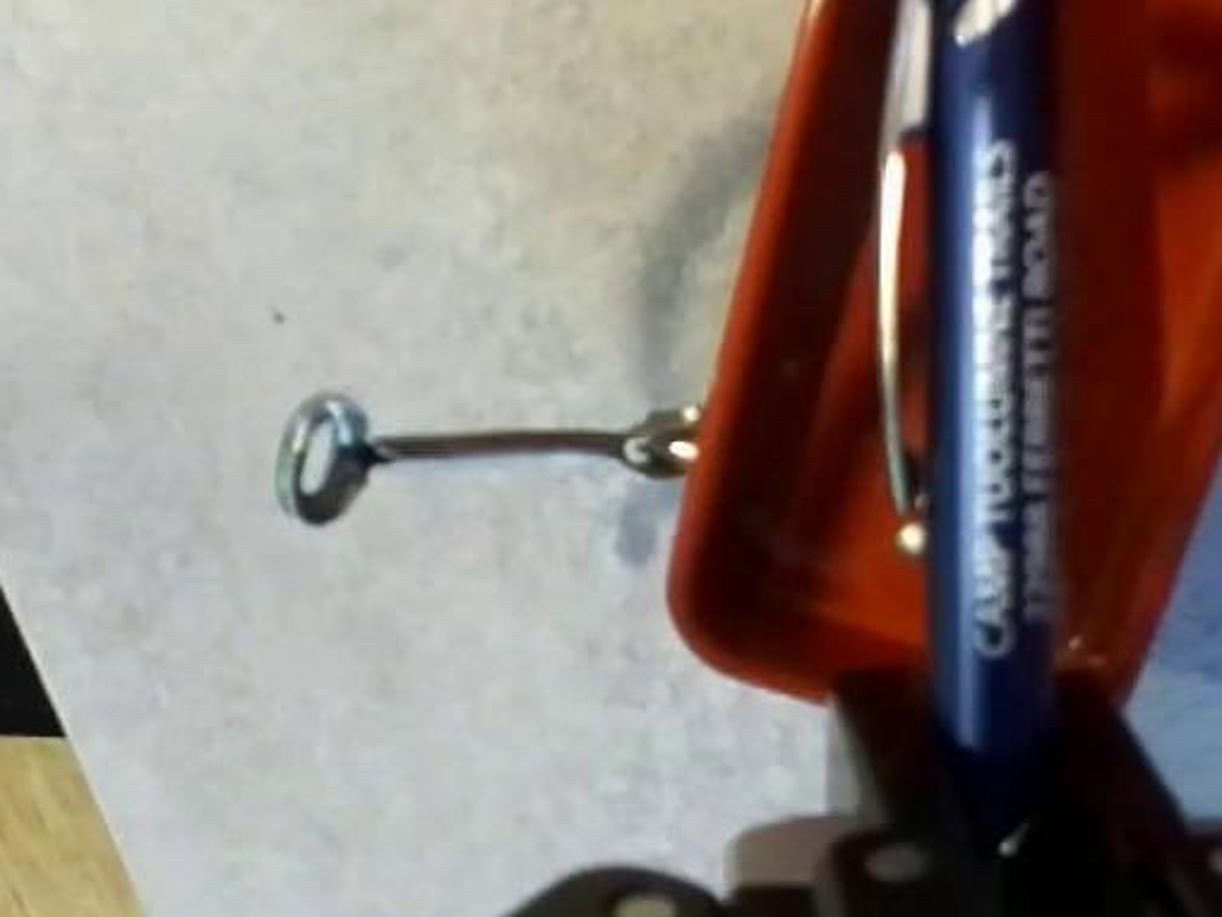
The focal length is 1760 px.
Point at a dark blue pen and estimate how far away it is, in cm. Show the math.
Pixel: (992, 224)
Edges: (930, 297), (1055, 297)
Size in the image = 1055 - 930 = 125 px
True size ≈ 1.1 cm
Depth = focal length × true size / size in the image = 1760 × 1.1 / 125 = 15.5 cm
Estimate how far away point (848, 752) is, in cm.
15.7
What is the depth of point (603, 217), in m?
0.218
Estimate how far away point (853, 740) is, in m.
0.157
